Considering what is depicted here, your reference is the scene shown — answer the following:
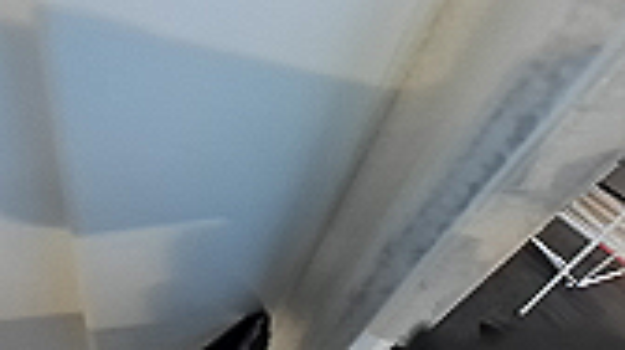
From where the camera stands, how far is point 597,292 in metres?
1.744

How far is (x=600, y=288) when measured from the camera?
5.819 feet

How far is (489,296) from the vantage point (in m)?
1.505

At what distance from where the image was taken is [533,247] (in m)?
1.877

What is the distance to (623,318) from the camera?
1.635m

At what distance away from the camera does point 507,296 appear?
5.065 ft

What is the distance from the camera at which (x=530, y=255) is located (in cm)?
182.7
